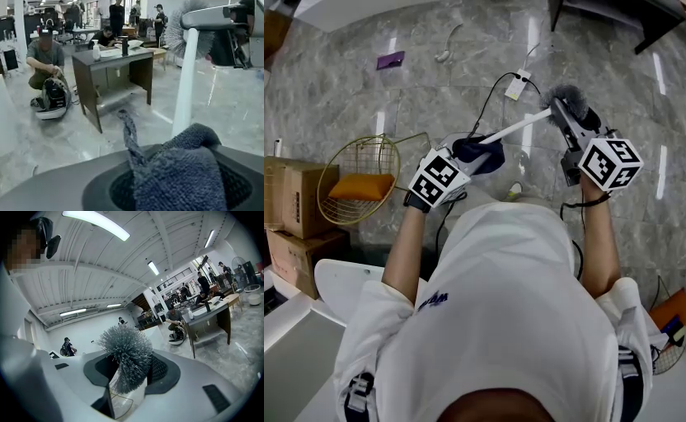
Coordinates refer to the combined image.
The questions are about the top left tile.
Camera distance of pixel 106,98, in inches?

67.6

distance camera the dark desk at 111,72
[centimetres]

176.5

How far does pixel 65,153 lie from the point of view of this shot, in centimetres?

132.1

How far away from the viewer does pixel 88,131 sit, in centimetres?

157.2

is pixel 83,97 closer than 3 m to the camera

yep

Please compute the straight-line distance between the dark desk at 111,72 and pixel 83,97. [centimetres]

47.8

